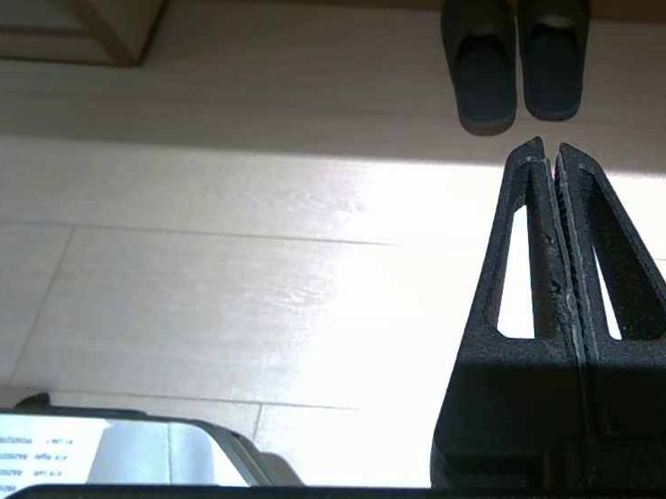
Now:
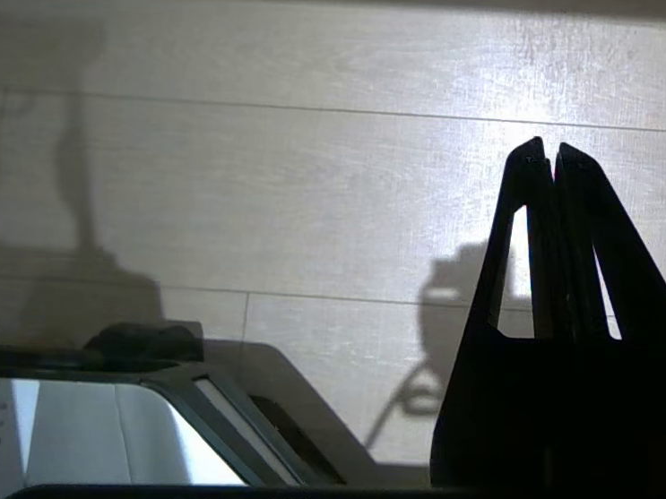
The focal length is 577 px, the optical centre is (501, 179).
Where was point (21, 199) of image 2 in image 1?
[69, 318]
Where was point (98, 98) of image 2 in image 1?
[153, 232]
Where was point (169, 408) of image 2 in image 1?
[212, 443]
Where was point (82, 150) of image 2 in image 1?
[131, 275]
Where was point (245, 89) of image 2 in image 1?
[278, 225]
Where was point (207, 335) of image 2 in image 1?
hidden
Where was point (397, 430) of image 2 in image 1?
out of view
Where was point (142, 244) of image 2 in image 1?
[170, 358]
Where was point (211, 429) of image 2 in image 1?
[243, 463]
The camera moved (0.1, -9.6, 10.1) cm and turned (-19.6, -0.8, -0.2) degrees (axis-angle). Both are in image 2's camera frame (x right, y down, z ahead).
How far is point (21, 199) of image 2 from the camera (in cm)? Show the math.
Match in image 1: (69, 318)
Lens distortion: small
With the camera's turn undone = (69, 318) rotated by (19.6, 0.8, 0.2) degrees = (91, 116)
Shift in y = 116 - 199 = -83 px
Pixels from centre = 116 - 179 = -63 px
Depth = (focal length × move down - pixels from centre × move ahead) / shift = (577 × (-9.6) - (-63) × 10.1) / (-83) = (-5539.2 - (-636.3)) / (-83) = -4902.9 / (-83) = 59.1 cm
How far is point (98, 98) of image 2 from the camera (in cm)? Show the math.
Match in image 1: (153, 232)
Lens distortion: small
With the camera's turn undone = (153, 232) rotated by (19.6, 0.8, 0.2) degrees = (155, 31)
Shift in y = 31 - 98 = -67 px
Pixels from centre = 31 - 179 = -148 px
Depth = (focal length × move down - pixels from centre × move ahead) / shift = (577 × (-9.6) - (-148) × 10.1) / (-67) = (-5539.2 - (-1494.8)) / (-67) = -4044.4 / (-67) = 60.4 cm
